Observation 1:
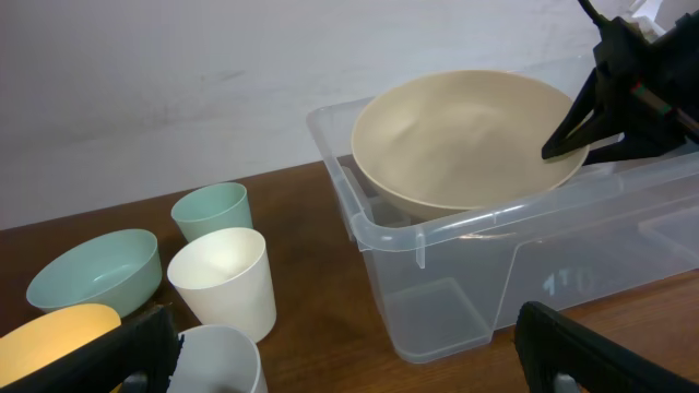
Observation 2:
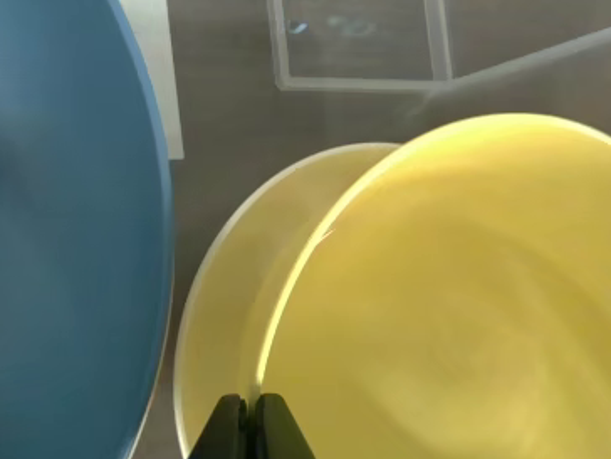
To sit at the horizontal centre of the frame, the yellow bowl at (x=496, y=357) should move left.
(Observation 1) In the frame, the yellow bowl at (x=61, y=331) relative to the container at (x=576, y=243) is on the left.
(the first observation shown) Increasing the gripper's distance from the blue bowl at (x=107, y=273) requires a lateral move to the right.
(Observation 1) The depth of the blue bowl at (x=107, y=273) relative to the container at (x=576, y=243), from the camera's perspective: farther.
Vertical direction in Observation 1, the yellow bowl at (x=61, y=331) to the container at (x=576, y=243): up.
